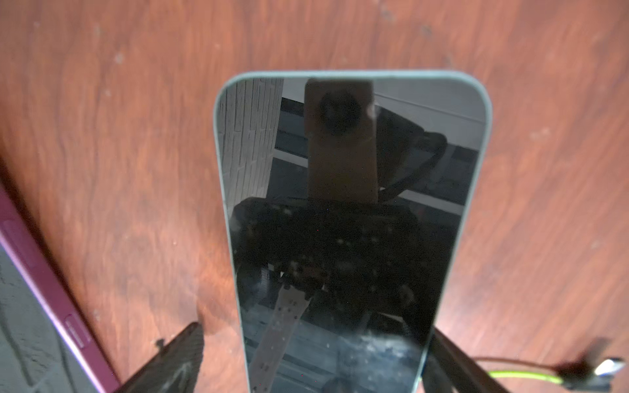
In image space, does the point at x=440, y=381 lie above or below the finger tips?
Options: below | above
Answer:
below
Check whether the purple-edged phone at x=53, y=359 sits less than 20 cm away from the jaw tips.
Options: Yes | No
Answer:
Yes
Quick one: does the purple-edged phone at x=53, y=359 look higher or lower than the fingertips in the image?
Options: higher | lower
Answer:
lower
